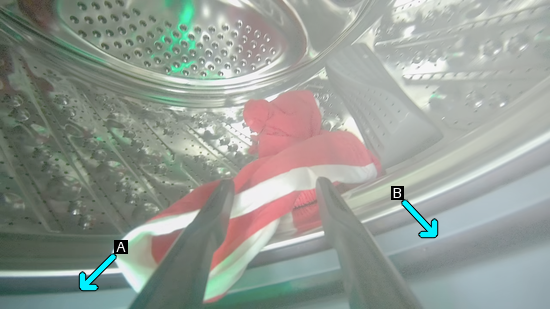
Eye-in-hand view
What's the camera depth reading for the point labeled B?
4.3 inches
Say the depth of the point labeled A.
4.8 inches
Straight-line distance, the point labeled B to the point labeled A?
8.2 inches
